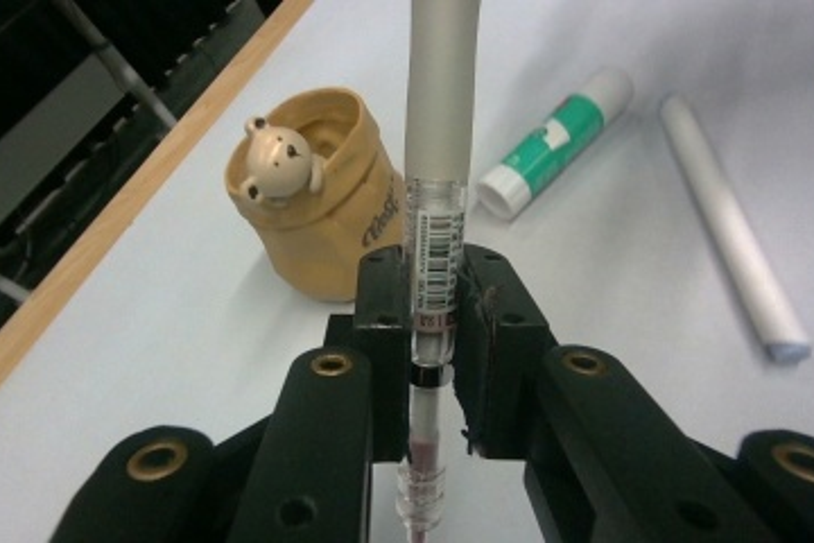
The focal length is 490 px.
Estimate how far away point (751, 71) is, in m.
0.252
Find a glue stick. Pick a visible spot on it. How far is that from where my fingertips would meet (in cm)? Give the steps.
Where the fingertips would meet: pixel (423, 305), depth ≈ 11.4 cm
Glue stick: pixel (537, 161), depth ≈ 24.2 cm
Forward = object depth − fingertip depth = 24.2 − 11.4 = 12.8 cm
Right of the fingertips ≈ 6.7 cm
Down from the fingertips ≈ -6.2 cm
Total distance = √(forward² + right² + down²) = √(12.8² + 6.7² + (-6.2)²) = 15.7 cm
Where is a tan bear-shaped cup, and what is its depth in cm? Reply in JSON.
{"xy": [317, 186], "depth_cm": 20.5}
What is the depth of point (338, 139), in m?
0.261
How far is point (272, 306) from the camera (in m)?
0.283
